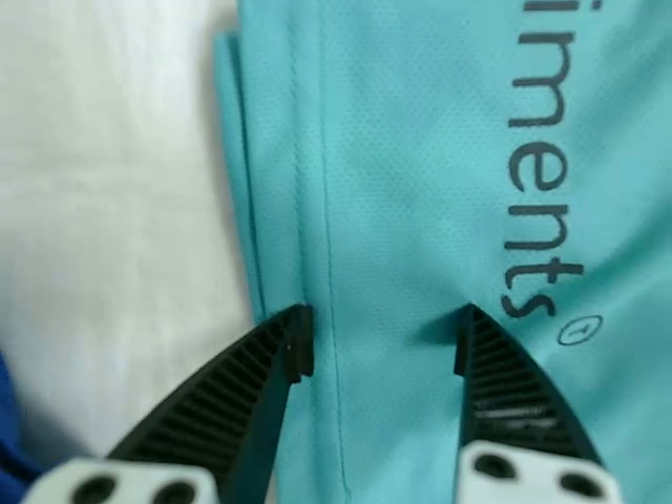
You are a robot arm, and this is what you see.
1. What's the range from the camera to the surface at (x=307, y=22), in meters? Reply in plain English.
From where the picture was taken, the surface at (x=307, y=22) is about 0.110 m away.
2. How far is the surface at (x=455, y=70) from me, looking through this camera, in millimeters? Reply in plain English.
The surface at (x=455, y=70) appears at a camera distance of 115 mm.
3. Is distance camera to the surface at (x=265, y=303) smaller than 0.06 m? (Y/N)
N
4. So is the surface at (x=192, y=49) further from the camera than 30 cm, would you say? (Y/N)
N
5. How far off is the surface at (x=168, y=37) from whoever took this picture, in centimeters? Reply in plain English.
The surface at (x=168, y=37) sits 11.5 cm from the camera.
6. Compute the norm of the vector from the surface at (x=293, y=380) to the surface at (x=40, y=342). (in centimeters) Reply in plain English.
The distance separating the surface at (x=293, y=380) and the surface at (x=40, y=342) is roughly 7.3 cm.
